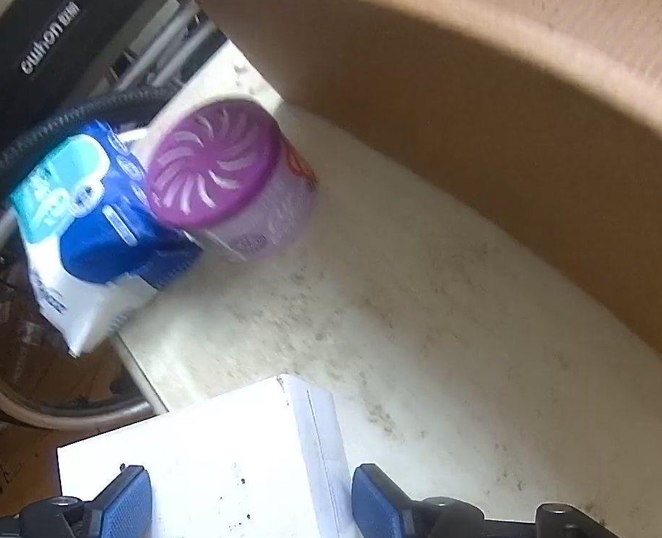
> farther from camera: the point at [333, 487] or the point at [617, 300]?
Probably the point at [617, 300].
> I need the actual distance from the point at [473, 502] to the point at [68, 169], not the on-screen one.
The distance is about 246 millimetres.
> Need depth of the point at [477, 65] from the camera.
Close to 117 millimetres.
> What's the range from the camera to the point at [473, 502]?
The point at [473, 502] sits about 176 millimetres away.
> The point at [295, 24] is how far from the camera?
Its depth is about 173 millimetres.
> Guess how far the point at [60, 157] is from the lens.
257 millimetres or so.
